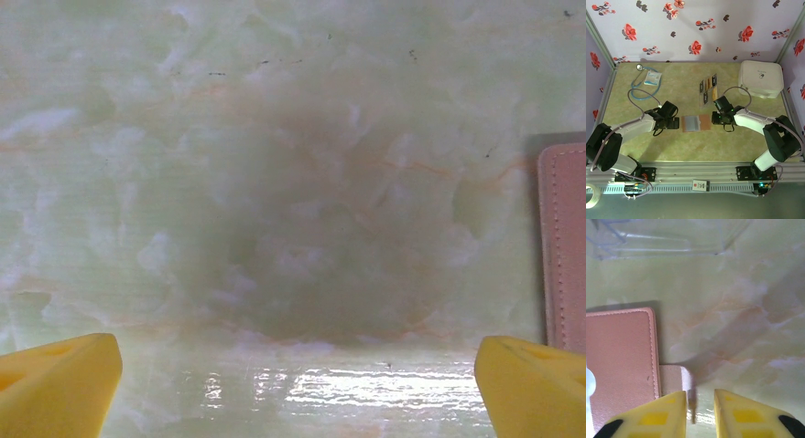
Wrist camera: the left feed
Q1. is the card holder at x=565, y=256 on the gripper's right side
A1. yes

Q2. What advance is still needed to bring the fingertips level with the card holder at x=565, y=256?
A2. approximately 33 mm

